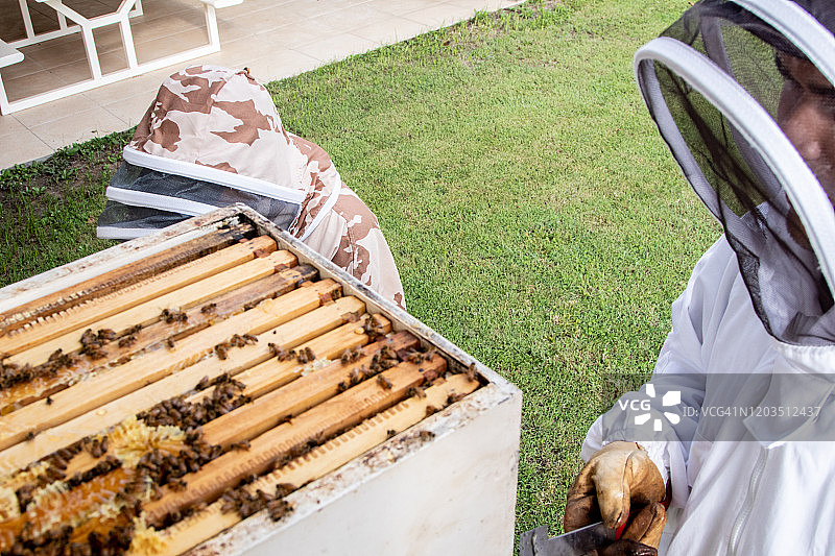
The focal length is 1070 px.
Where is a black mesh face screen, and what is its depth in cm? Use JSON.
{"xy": [180, 193], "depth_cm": 199.7}
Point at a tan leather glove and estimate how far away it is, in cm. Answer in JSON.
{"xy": [619, 493], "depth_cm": 157.6}
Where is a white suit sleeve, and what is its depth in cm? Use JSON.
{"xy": [678, 370], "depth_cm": 170.4}
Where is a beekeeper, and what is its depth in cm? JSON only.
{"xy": [241, 166], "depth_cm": 204.6}
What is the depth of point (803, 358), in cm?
127.9
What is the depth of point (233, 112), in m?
2.097
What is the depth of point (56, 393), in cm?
138.8
